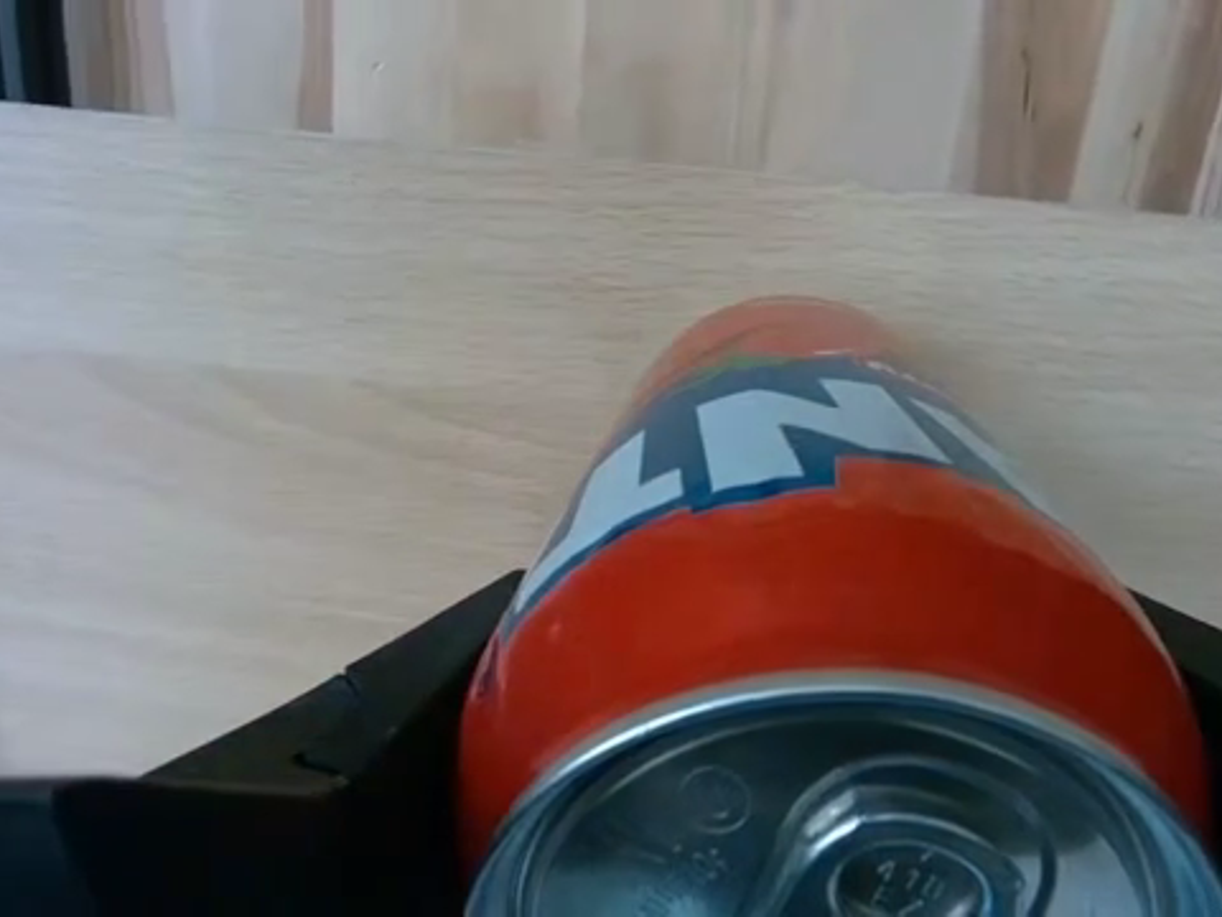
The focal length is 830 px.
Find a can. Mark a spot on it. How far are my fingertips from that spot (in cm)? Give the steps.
Where the fingertips would meet: at (794, 610), depth ≈ 11.0 cm
Can: at (828, 709), depth ≈ 5.4 cm
Ahead = object depth - fingertip depth = 5.4 - 11.0 = -5.6 cm
Right of the fingertips ≈ -0.3 cm
Down from the fingertips ≈ -0.3 cm
Distance = √(ahead² + right² + down²) = √((-5.6)² + (-0.3)² + (-0.3)²) = 5.6 cm
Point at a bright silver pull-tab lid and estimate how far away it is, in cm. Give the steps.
Pixel: (823, 798)
Edges: (528, 797), (1157, 797)
Span in pixels = 1157 - 528 = 629 px
Physical span ≈ 4.4 cm
Distance = focal length × physical span / span in pixels = 830 × 4.4 / 629 = 5.8 cm
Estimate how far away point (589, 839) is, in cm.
6.1
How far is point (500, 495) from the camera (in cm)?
17.7
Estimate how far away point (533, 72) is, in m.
0.289
